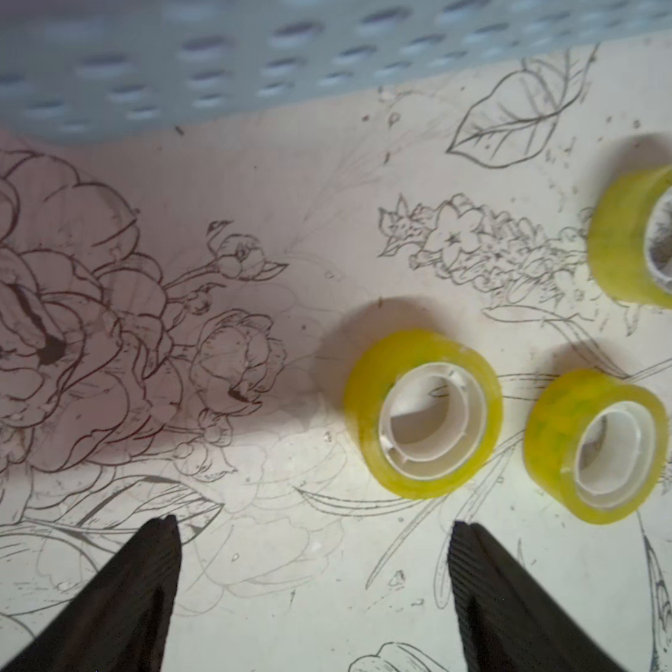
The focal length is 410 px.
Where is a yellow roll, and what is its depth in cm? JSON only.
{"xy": [618, 469], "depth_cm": 14.9}
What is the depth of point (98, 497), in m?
0.127
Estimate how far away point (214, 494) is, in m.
0.134
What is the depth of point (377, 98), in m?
0.123
